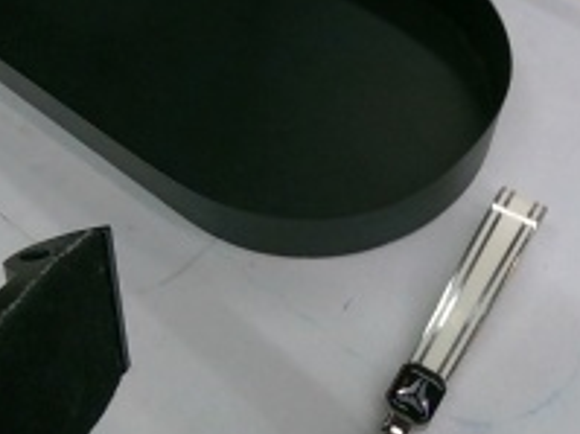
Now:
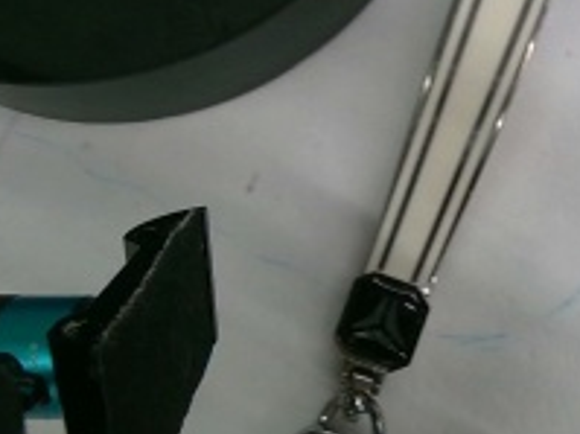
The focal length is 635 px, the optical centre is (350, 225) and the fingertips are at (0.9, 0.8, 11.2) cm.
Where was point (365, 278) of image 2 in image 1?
[409, 366]
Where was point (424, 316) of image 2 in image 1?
[442, 394]
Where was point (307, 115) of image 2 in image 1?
[388, 273]
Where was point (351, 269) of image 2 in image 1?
[400, 361]
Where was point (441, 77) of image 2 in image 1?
[468, 262]
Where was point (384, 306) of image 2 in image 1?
[419, 383]
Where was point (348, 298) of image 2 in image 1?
[395, 378]
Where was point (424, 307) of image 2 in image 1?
[443, 390]
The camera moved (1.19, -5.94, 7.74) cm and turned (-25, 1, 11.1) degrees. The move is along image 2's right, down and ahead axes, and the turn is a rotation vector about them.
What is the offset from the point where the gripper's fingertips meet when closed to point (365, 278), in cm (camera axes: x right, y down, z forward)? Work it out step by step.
Same point in image 1: (409, 366)
Lens distortion: small
Without the rotation = (409, 366) rotated by (25, -1, -11.1) degrees = (397, 73)
Disparity in y = 73 - 278 = -205 px
Pixels from centre = 73 - 225 = -152 px
Depth = (focal length * move down - pixels from centre * move ahead) / disparity = (635 * (-5.94) - (-152) * 7.74) / (-205) = (-3771.9 - (-1176.48)) / (-205) = -2595.42 / (-205) = 12.7 cm
Right of the camera = (x - centre x) * depth / focal length = (365 - 350) * 12.7 / 635 = 0.3 cm
Down from the camera = (y - centre y) * depth / focal length = (278 - 225) * 12.7 / 635 = 1.1 cm
From the fingertips = (right, down, depth) - fingertips = (0.3, 1.1, 12.7) - (0.9, 0.8, 11.2) = (-0.6, 0.3, 1.5) cm
Between the fingers? maybe
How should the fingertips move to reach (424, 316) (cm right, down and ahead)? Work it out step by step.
Same point in image 1: (442, 394)
Lens distortion: small
Without the rotation = (442, 394) rotated by (25, -1, -11.1) degrees = (433, 94)
Disparity in y = 94 - 316 = -222 px
Pixels from centre = 94 - 225 = -131 px
Depth = (focal length * move down - pixels from centre * move ahead) / disparity = (635 * (-5.94) - (-131) * 7.74) / (-222) = (-3771.9 - (-1013.94)) / (-222) = -2757.96 / (-222) = 12.4 cm
Right of the camera = (x - centre x) * depth / focal length = (424 - 350) * 12.4 / 635 = 1.4 cm
Down from the camera = (y - centre y) * depth / focal length = (316 - 225) * 12.4 / 635 = 1.8 cm
From the fingertips = (right, down, depth) - fingertips = (1.4, 1.8, 12.4) - (0.9, 0.8, 11.2) = (0.5, 1.0, 1.2) cm
Between the fingers? maybe
